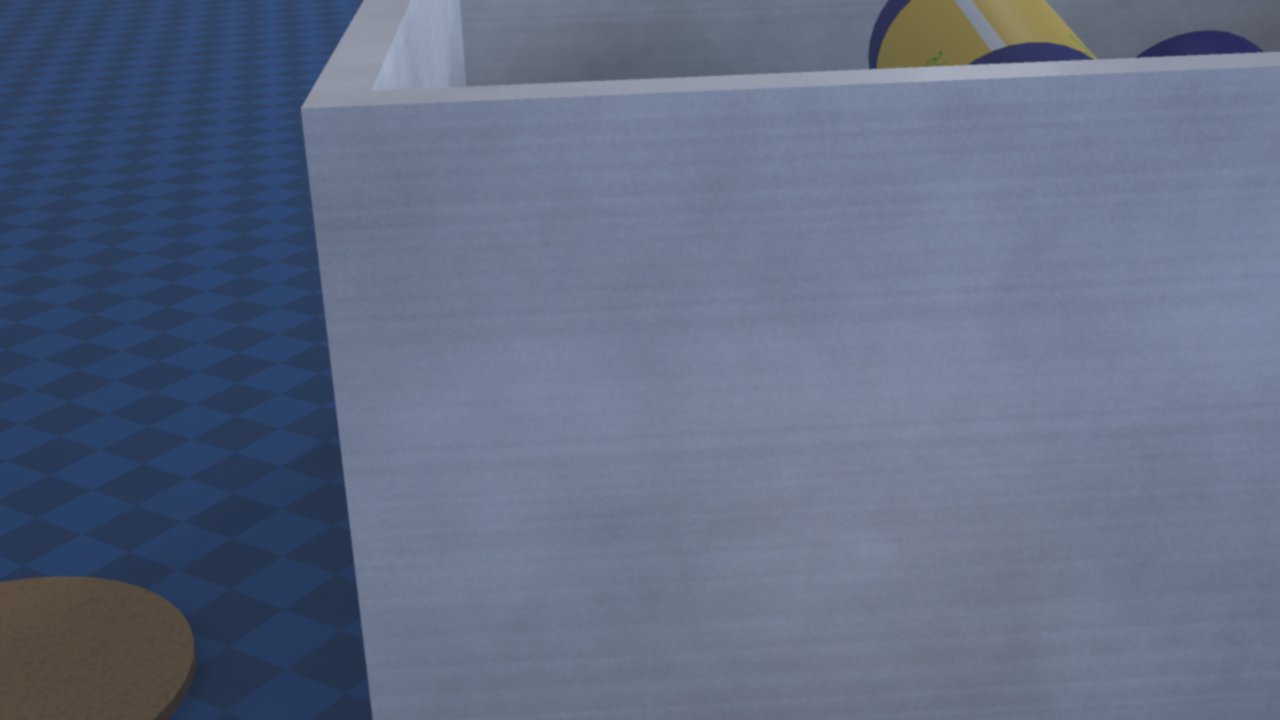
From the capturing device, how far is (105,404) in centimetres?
57.7

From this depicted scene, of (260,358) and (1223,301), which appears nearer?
(1223,301)

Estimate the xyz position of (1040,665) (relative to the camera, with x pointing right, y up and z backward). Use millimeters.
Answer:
(85, -65, -334)

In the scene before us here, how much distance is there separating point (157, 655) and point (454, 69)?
209 millimetres

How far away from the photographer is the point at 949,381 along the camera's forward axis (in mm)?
306

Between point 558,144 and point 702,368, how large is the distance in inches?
2.05

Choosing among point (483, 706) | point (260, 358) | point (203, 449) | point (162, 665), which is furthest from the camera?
point (260, 358)

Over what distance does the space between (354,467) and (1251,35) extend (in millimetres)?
415

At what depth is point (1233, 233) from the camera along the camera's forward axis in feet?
0.975

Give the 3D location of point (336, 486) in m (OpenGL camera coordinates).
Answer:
(-0.099, -0.041, -0.512)

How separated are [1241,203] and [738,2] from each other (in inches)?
11.64

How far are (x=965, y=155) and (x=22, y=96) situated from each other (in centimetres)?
89.6

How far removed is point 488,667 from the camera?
0.326 meters

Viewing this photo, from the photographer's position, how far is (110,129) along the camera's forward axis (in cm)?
95.1

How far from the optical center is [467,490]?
31.0 cm

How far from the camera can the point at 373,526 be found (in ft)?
1.022

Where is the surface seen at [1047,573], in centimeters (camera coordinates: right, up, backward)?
(8.4, -4.4, -32.5)

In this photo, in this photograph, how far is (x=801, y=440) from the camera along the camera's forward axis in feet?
1.015

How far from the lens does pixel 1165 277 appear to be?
0.300m

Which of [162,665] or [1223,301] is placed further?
[162,665]

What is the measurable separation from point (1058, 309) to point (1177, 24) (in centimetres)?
31.8

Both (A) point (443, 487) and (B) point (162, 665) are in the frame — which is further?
(B) point (162, 665)

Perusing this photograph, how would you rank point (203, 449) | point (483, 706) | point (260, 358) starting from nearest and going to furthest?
point (483, 706) → point (203, 449) → point (260, 358)
